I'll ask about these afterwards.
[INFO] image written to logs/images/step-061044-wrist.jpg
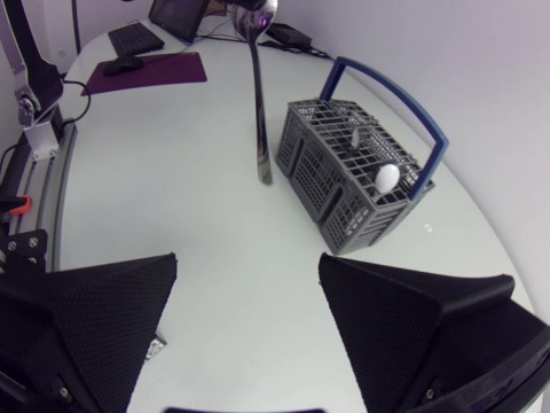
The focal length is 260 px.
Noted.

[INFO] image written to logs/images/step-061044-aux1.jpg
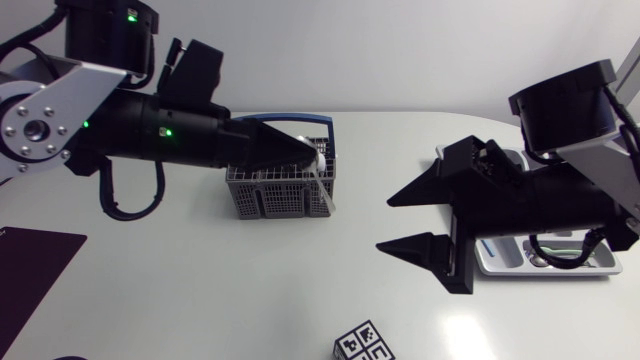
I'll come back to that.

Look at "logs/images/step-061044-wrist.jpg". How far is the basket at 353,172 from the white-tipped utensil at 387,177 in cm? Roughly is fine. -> 5 centimetres
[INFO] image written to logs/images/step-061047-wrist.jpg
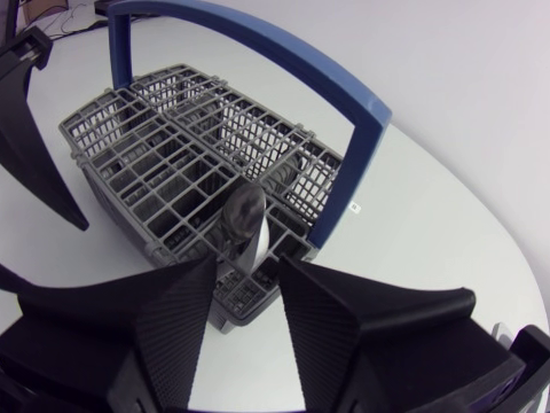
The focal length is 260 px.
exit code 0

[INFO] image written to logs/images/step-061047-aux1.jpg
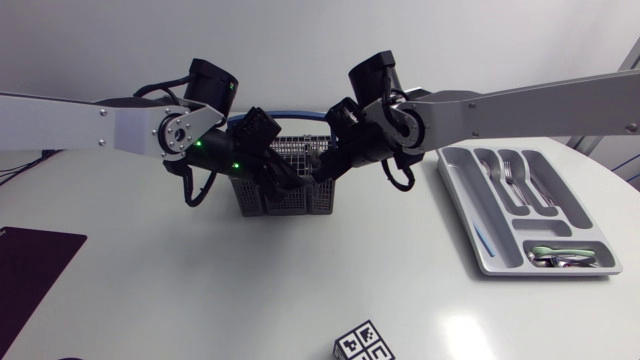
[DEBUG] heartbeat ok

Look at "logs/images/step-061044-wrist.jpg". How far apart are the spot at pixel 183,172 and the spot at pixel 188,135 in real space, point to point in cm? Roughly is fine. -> 10 centimetres
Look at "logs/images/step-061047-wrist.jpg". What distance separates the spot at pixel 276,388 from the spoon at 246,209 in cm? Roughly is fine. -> 19 centimetres
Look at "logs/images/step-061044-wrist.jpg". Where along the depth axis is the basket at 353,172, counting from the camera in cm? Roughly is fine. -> 31 centimetres
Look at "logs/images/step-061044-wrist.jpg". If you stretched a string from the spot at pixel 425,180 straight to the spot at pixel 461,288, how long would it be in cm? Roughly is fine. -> 27 centimetres
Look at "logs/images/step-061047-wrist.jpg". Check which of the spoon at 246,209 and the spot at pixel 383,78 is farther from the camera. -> The spot at pixel 383,78
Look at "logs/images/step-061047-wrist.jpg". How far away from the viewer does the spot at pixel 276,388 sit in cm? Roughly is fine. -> 20 centimetres
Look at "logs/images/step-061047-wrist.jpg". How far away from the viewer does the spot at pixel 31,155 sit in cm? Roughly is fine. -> 7 centimetres
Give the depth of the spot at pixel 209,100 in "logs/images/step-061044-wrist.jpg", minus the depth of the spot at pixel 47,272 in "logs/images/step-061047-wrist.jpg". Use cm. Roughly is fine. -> 36 centimetres
